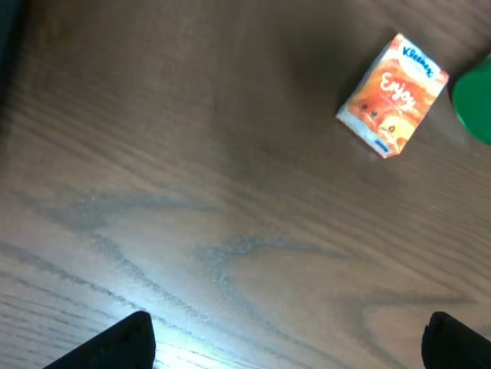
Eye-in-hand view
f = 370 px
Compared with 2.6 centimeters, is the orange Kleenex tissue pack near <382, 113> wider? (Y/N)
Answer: Y
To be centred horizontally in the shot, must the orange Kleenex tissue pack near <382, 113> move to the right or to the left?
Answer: Left
